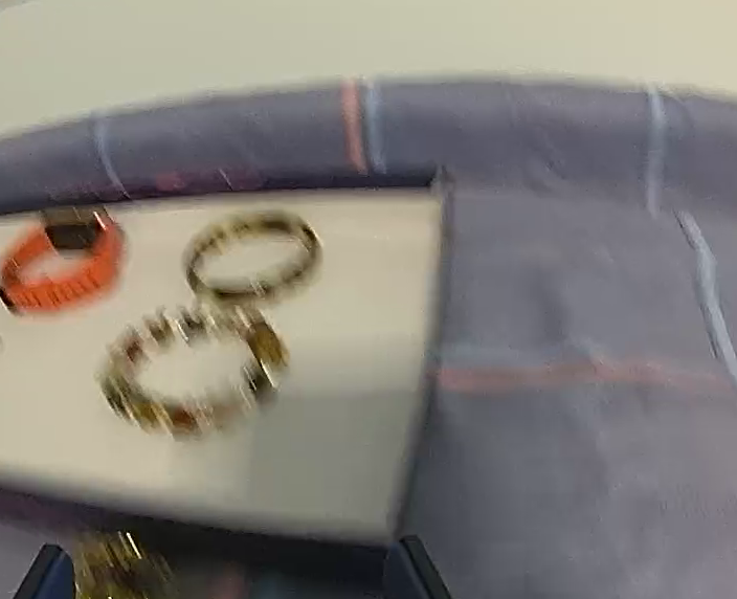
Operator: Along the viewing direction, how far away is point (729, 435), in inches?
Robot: I'd say 7.5 inches.
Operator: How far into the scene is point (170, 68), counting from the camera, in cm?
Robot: Somewhere near 37.4 centimetres.
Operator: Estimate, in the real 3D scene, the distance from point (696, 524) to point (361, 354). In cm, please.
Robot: My estimate is 13.5 centimetres.
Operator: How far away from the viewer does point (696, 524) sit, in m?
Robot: Looks like 0.169 metres.
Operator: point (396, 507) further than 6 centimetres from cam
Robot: Yes.
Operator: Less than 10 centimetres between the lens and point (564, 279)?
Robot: No.
